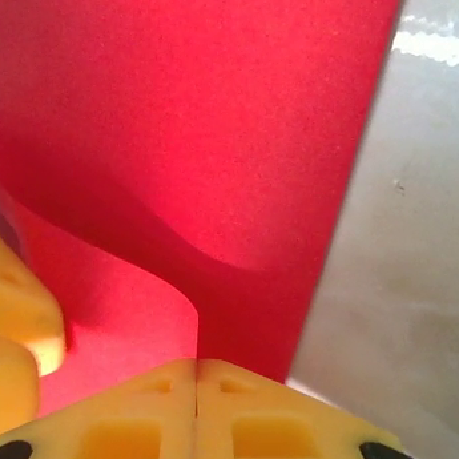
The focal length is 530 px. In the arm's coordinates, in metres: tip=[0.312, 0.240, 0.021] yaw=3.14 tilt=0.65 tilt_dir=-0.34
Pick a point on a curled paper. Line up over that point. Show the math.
Curled paper: at (196, 64)
Going straight down, the gripper lands at: (232, 358)
Offset right in the picture ≈ -0.007 m
Offset up in the picture ≈ 0.056 m
Picture right, in the arm's axes = (cos(yaw), sin(yaw)) = (cos(3.14), sin(3.14)) = (-1.000, 0.002)
Picture up, in the arm's axes = (-sin(yaw), cos(yaw)) = (-0.002, -1.000)
Move = offset right × picture right + offset up × picture up = -0.007 × (-1.000, 0.002) + 0.056 × (-0.002, -1.000) = (0.007, -0.056) m
Target = tip + move = (0.312, 0.240) + (0.007, -0.056) = (0.319, 0.184) m
Distance to move = √(0.007² + (-0.056)²) = 0.056 m
Lined up to begin with (within 0.02 m)? 0.056 ≥ 0.02, so no
